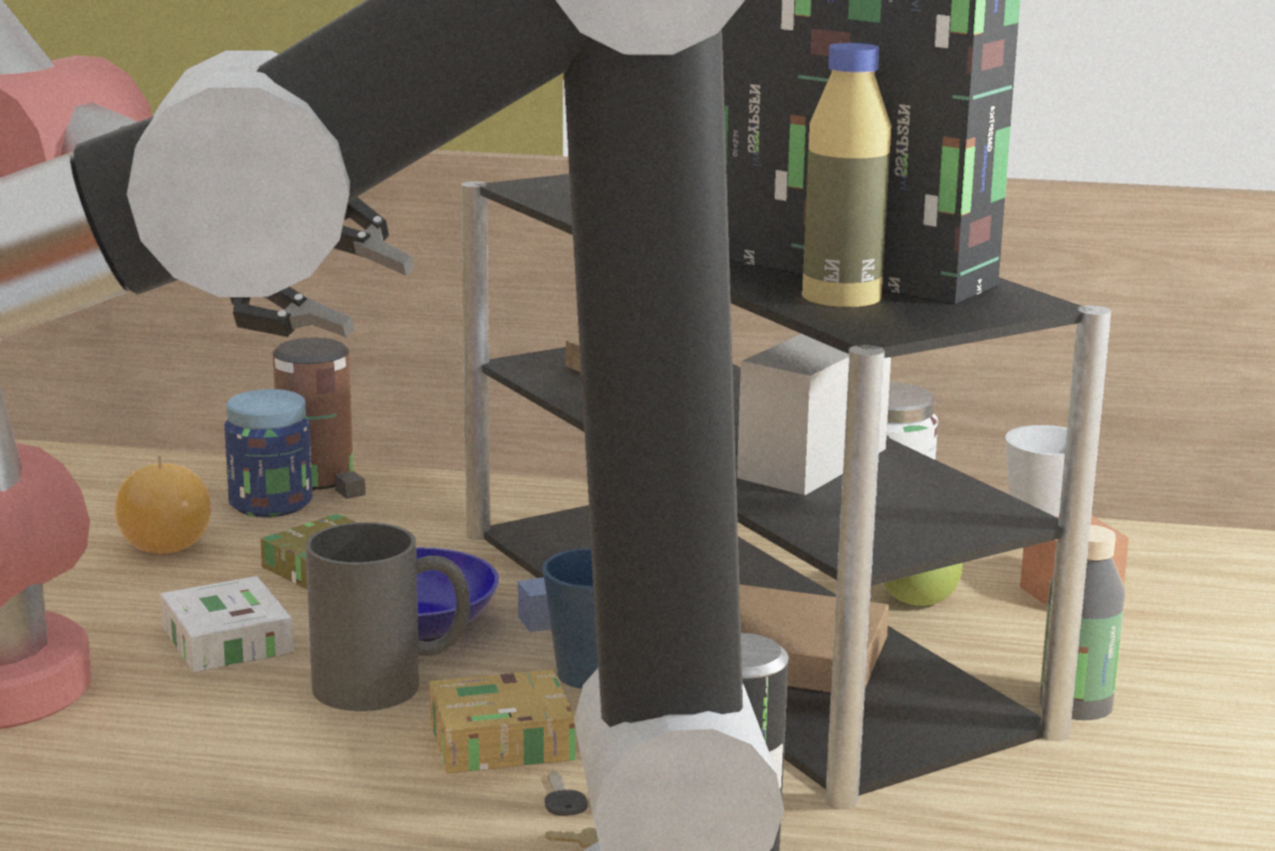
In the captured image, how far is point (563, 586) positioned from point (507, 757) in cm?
13.4

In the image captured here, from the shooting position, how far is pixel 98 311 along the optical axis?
82.75 inches

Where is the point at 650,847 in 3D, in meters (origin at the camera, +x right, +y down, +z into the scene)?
(0.007, 0.217, 1.022)

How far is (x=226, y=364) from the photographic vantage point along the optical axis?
2097 mm

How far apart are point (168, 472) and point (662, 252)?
2.513ft

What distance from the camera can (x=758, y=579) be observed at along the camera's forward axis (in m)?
1.558

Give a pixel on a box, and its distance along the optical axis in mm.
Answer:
[501, 720], 1277 mm

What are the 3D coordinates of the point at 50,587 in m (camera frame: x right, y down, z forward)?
(-0.455, 0.125, 1.541)

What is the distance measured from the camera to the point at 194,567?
1.581 meters

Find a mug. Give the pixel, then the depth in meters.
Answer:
(371, 614), 1.333 meters

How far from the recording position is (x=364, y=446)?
2103 mm

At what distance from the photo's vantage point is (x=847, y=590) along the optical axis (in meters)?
1.193

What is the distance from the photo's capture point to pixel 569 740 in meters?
1.289

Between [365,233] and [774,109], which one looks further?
[774,109]

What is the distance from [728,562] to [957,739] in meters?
0.375

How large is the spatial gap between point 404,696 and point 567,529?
0.315m

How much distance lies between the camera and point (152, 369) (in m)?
2.113

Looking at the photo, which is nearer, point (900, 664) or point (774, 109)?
point (774, 109)

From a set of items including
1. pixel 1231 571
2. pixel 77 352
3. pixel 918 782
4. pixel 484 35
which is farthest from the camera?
pixel 77 352
